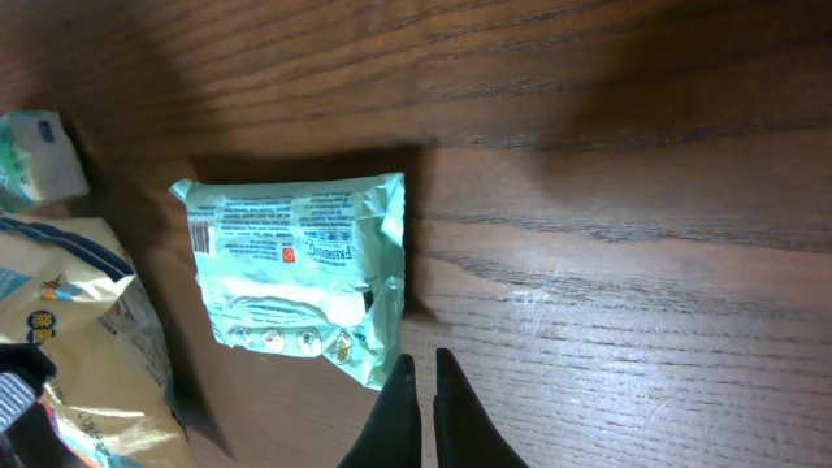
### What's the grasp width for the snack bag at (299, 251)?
6.5cm

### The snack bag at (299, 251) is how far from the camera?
14.4cm

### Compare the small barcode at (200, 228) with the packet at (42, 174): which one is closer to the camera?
The small barcode

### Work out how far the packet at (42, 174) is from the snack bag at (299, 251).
19.7cm

